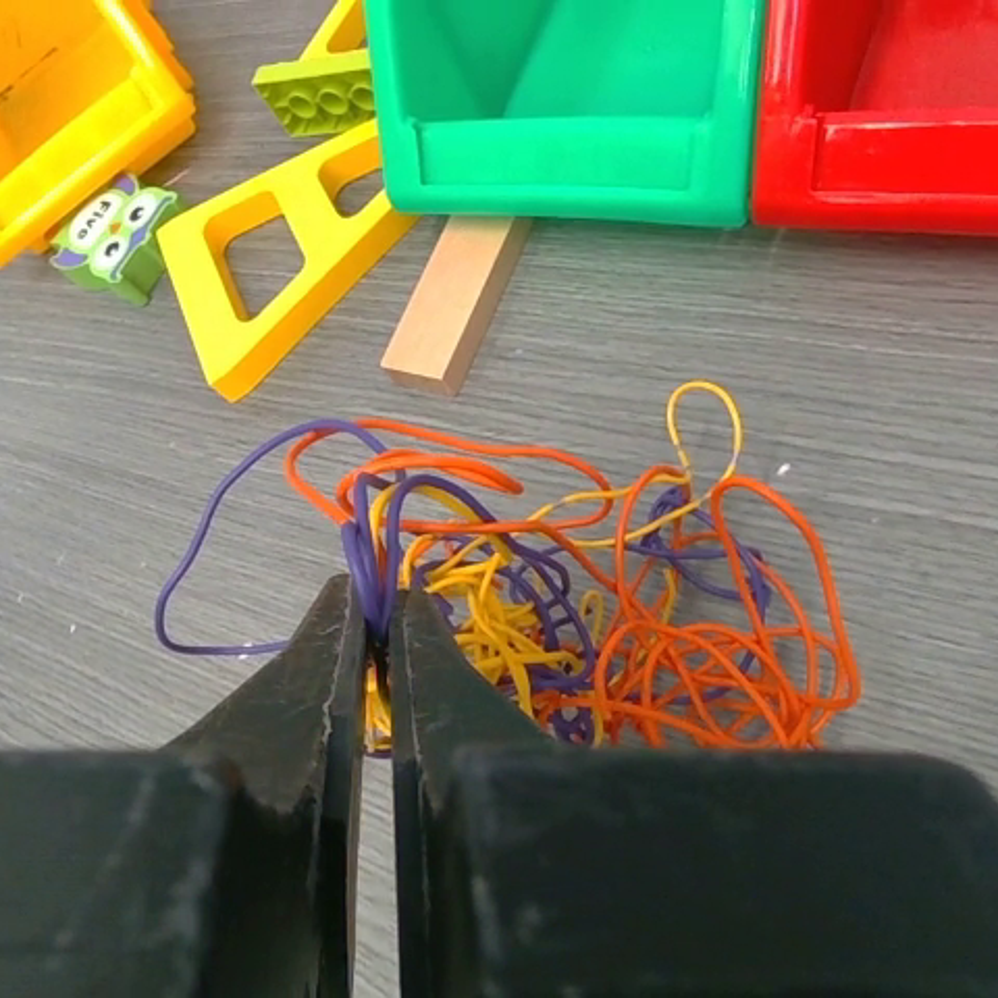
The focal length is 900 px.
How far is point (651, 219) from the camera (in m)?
0.264
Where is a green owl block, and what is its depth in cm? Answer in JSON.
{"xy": [107, 254], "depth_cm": 38.7}
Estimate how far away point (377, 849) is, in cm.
25.1
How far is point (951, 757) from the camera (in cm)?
20.2
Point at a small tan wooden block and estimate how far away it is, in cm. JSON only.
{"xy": [460, 285], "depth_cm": 30.1}
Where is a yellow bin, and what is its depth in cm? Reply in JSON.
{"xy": [38, 102], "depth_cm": 49.9}
